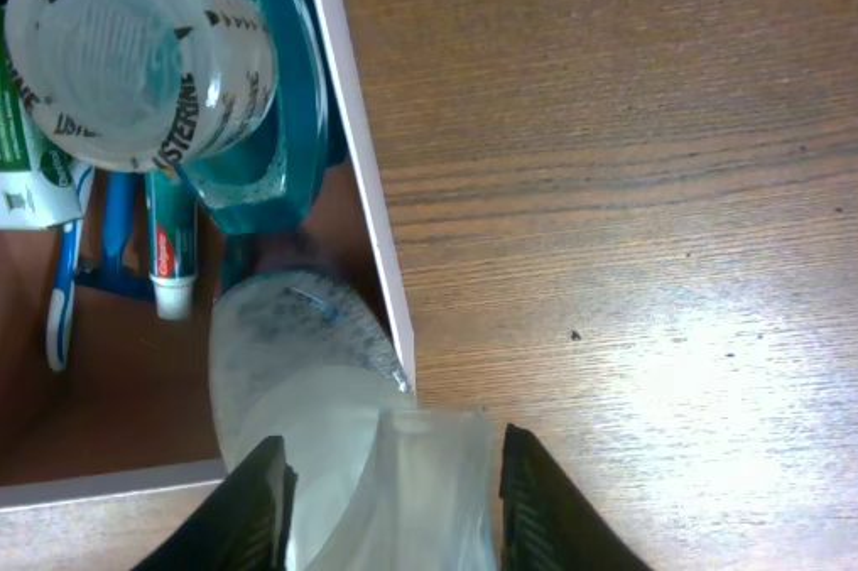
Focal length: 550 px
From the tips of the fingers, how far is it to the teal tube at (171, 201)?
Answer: About 184 millimeters.
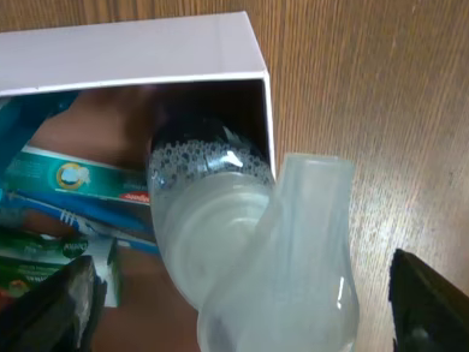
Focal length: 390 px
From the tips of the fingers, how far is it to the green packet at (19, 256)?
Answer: About 205 millimeters.
